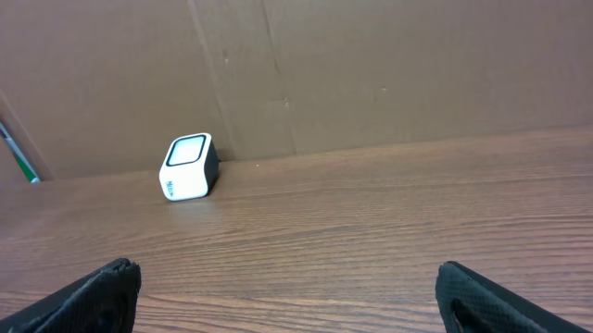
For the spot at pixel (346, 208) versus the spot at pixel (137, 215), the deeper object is the spot at pixel (137, 215).
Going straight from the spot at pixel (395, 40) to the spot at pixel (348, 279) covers 0.41m.
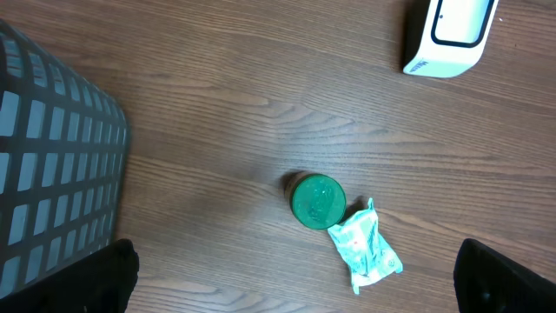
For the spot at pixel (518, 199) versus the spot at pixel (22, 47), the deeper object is the spot at pixel (518, 199).
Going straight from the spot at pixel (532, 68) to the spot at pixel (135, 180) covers 0.64m.
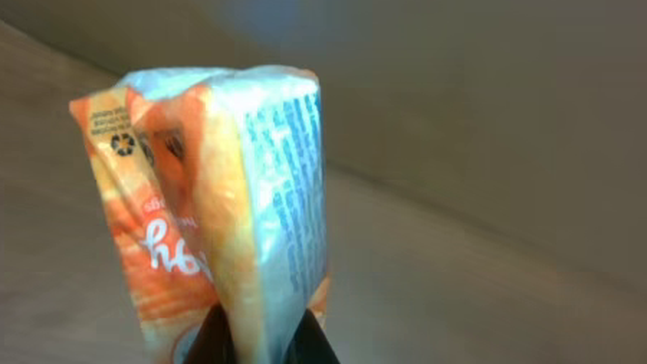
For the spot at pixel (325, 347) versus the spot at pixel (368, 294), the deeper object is the spot at pixel (368, 294).
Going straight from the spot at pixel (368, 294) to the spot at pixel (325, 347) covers 0.39m.
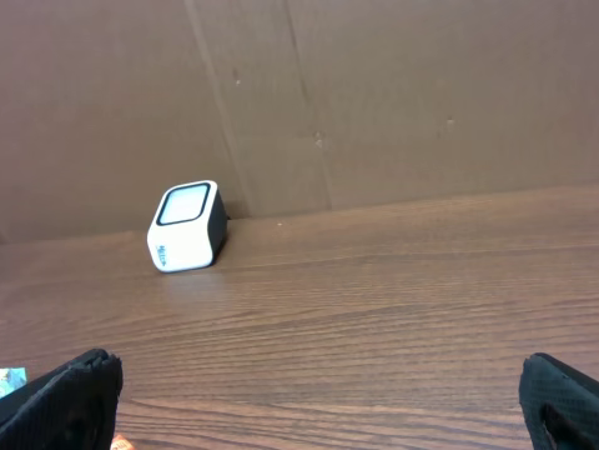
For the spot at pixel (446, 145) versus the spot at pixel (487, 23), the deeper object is the spot at pixel (446, 145).
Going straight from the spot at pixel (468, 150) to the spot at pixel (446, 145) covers 0.03m.
